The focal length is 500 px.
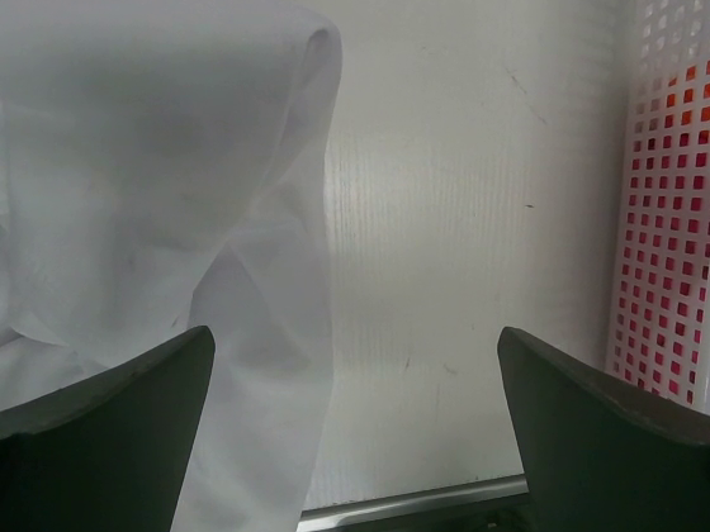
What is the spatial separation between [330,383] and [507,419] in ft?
0.407

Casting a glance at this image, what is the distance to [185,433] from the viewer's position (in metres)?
0.127

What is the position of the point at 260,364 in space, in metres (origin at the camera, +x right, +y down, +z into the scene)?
(-0.053, 0.055, 0.275)

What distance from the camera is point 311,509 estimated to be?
0.973 feet

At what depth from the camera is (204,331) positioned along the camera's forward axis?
0.145 m

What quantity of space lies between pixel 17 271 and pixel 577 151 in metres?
0.310

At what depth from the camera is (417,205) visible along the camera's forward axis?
284 millimetres

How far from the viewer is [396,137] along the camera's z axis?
0.276m

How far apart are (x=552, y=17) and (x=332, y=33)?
13.1cm

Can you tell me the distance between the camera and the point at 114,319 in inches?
9.55

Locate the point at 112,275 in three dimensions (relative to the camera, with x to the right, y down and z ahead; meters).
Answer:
(-0.119, 0.005, 0.242)

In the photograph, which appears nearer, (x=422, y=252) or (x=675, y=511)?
(x=675, y=511)

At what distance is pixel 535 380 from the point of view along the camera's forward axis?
4.75 inches

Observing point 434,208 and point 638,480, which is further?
point 434,208

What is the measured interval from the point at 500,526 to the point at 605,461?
0.870 feet

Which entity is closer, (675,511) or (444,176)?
(675,511)

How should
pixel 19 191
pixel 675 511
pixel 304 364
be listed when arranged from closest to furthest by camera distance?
pixel 675 511 < pixel 19 191 < pixel 304 364

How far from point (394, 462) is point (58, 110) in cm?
26.5

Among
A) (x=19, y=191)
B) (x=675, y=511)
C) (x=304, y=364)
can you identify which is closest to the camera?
(x=675, y=511)

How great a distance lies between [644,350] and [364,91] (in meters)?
0.215

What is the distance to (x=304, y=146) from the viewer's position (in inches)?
10.40

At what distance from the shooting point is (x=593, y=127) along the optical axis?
30.4 centimetres

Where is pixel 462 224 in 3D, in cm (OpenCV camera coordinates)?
(6.3, -2.4, 29.2)
